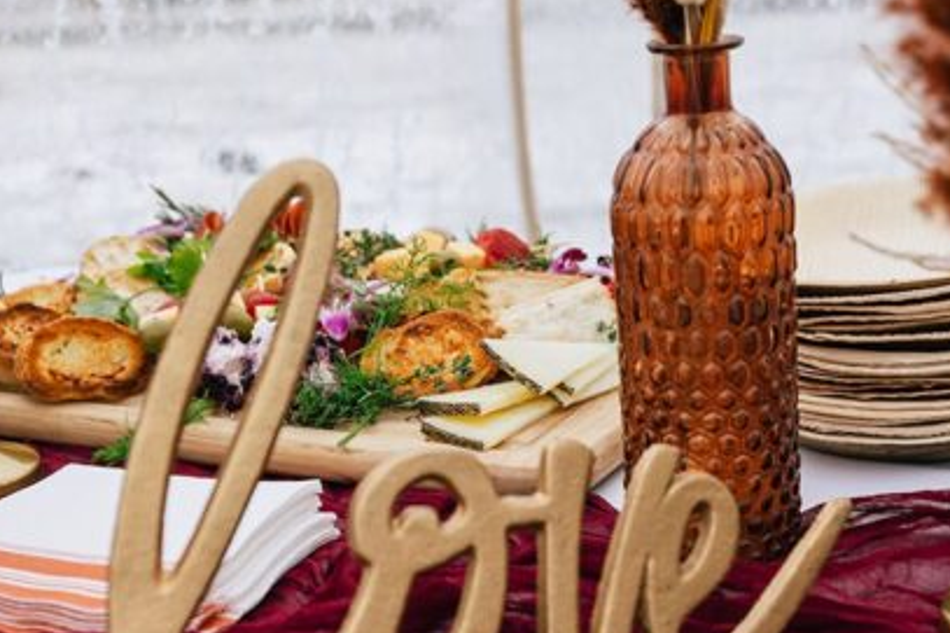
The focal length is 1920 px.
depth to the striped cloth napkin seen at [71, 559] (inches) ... 35.5
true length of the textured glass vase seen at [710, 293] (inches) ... 9.2
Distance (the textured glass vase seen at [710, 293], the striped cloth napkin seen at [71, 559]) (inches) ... 12.8
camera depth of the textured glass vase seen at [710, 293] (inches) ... 34.3
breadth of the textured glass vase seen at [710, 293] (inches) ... 3.1
